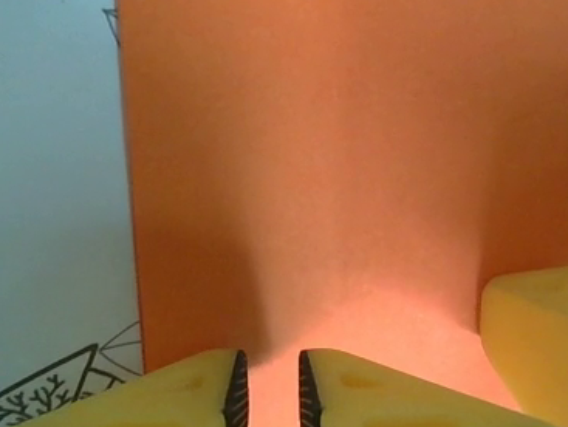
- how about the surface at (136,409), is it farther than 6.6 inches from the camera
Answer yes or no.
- No
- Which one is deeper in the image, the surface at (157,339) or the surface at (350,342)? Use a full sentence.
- Looking at the surface at (350,342) and the surface at (157,339), the one further back is the surface at (350,342).
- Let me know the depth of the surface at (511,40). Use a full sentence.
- The distance between the lens and the surface at (511,40) is 4.3 inches.
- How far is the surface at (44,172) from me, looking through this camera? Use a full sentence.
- In this image, the depth of the surface at (44,172) is roughly 2.9 inches.
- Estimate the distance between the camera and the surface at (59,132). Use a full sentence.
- From the lens, the surface at (59,132) is about 2.9 inches away.
